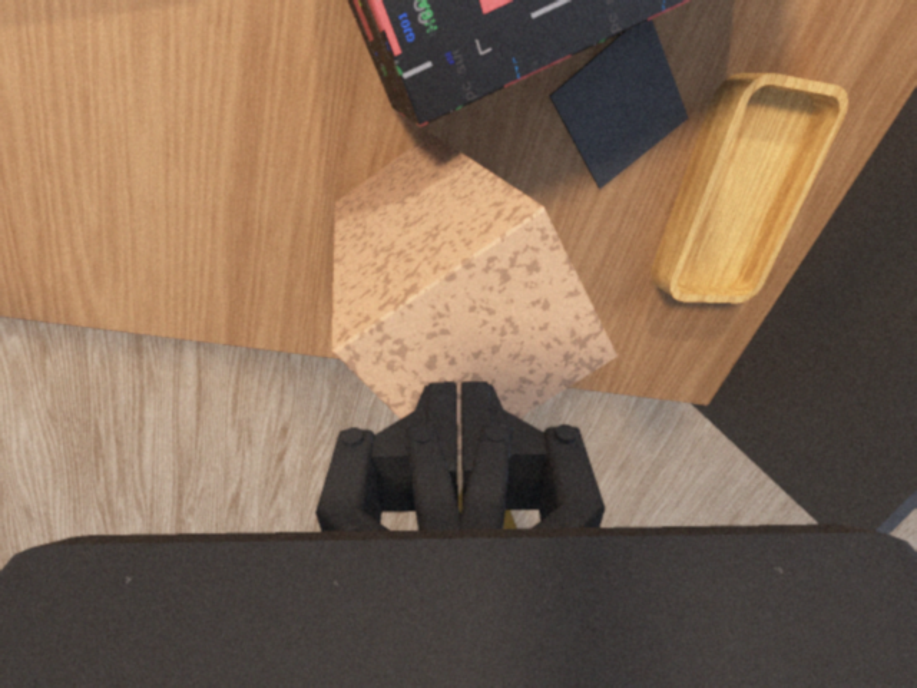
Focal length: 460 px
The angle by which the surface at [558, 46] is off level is 0°.
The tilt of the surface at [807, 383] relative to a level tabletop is 90°.
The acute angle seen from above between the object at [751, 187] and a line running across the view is 82°.
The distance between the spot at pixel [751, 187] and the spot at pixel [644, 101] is 0.118 m.
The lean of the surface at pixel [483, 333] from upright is 90°.
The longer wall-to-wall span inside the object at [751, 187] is 0.144 m.
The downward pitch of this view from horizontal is 57°.
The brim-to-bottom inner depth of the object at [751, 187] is 0.020 m.
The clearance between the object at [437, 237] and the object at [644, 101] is 0.074 m.
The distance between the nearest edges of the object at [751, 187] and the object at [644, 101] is 0.015 m.
